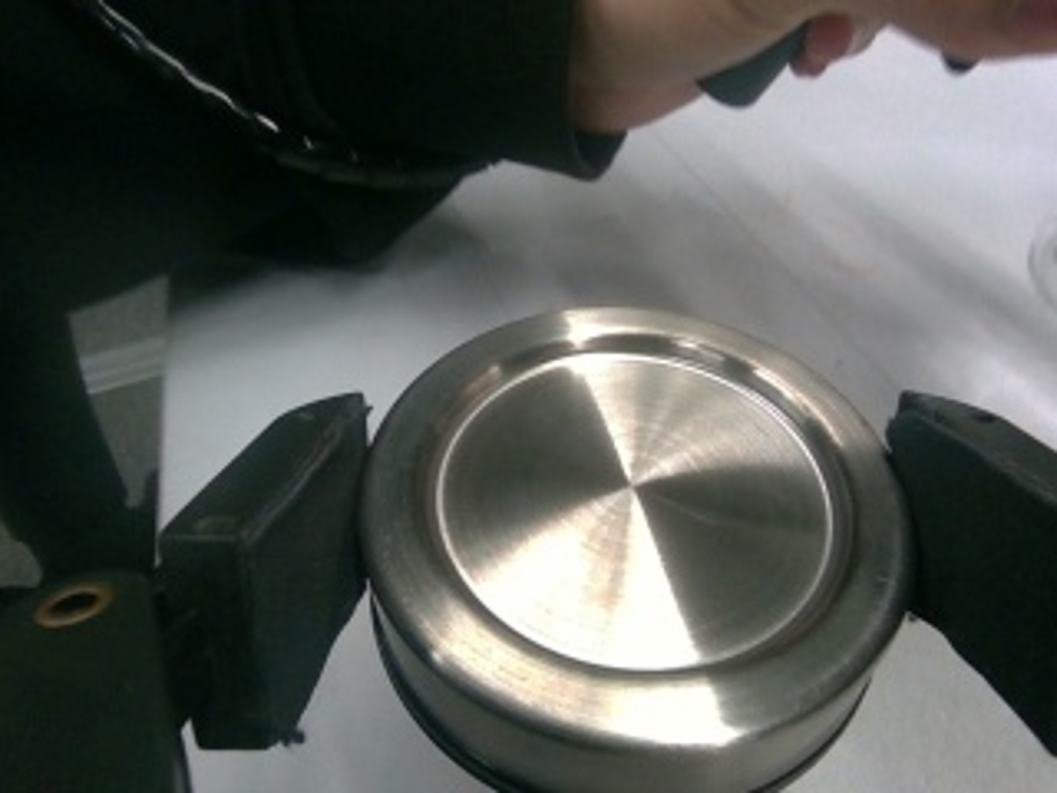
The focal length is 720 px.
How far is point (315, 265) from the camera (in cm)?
25.4
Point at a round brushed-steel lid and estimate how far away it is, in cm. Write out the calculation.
Pixel: (635, 536)
Edges: (364, 550), (906, 550)
Apparent size = 906 - 364 = 542 px
True size ~ 6.1 cm
Depth = focal length * true size / apparent size = 720 * 6.1 / 542 = 8.1 cm
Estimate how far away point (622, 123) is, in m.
0.197
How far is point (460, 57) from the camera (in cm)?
17.4
